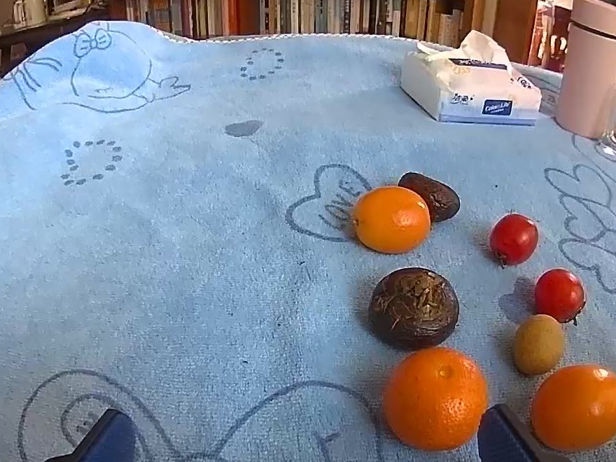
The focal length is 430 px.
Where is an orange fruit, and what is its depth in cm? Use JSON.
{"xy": [436, 396], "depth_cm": 13.8}
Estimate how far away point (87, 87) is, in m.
0.33
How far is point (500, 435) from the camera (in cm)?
9.4
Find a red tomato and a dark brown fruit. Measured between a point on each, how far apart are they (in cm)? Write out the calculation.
Red tomato: pixel (561, 295), depth ≈ 18.7 cm
Dark brown fruit: pixel (413, 308), depth ≈ 17.7 cm
Gap across the image ≈ 8.2 cm
Depth gap = 18.7 - 17.7 = 1.0 cm
Straight-line distance = √(gap across the image² + depth gap²) = √(8.2² + 1.0²) = 8.3 cm
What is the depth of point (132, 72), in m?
0.38
